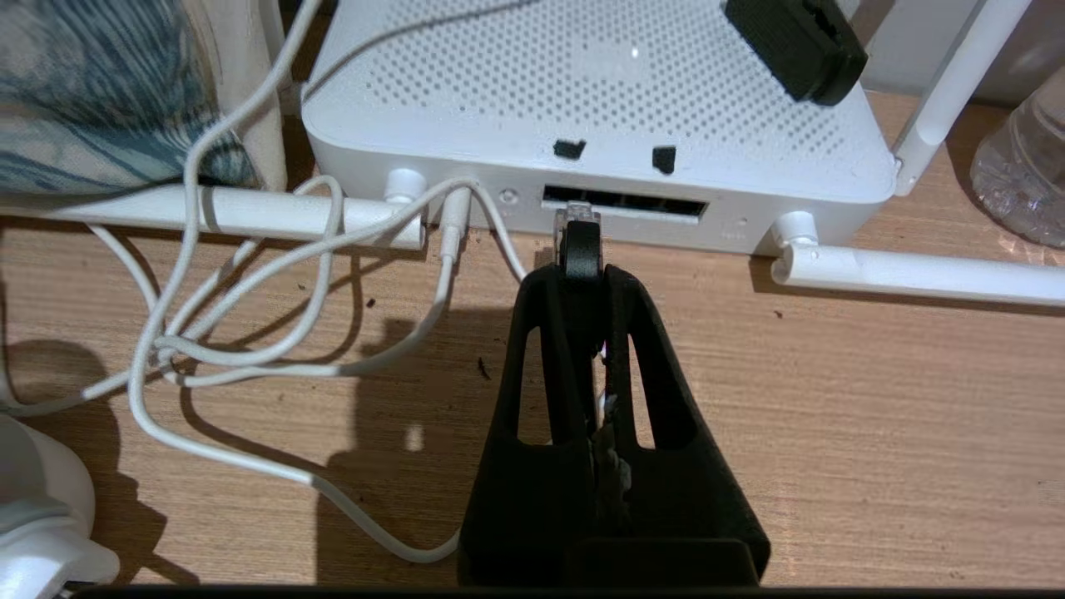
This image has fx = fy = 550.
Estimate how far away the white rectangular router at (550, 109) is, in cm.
18.7
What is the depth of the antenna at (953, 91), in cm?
18.8
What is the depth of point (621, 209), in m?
0.188
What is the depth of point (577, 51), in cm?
19.5
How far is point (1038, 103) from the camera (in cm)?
20.4
